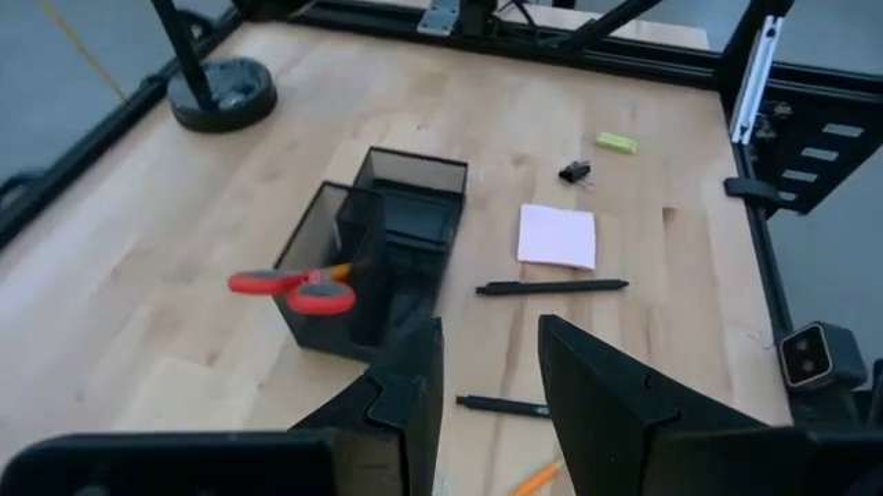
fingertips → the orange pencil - 0.26 metres
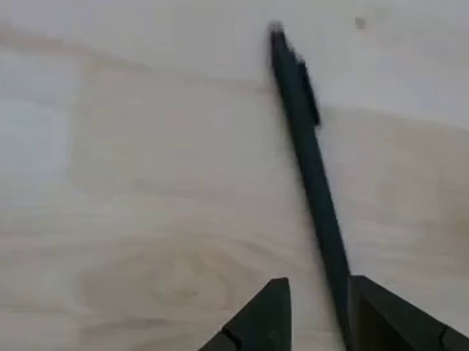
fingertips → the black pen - 0.10 metres
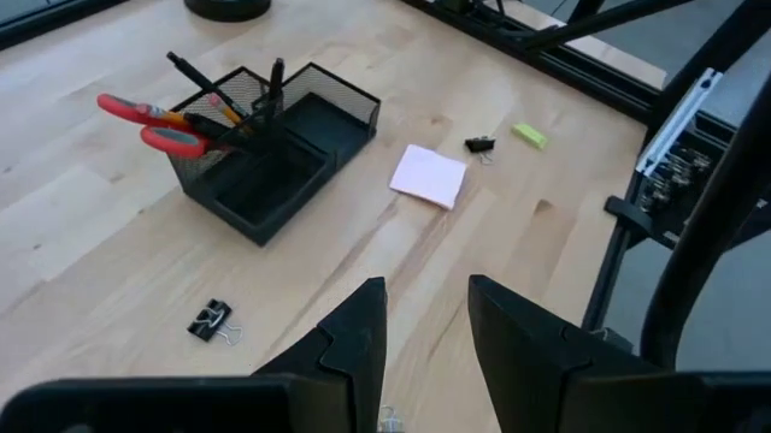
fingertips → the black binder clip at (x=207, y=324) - 0.27 metres
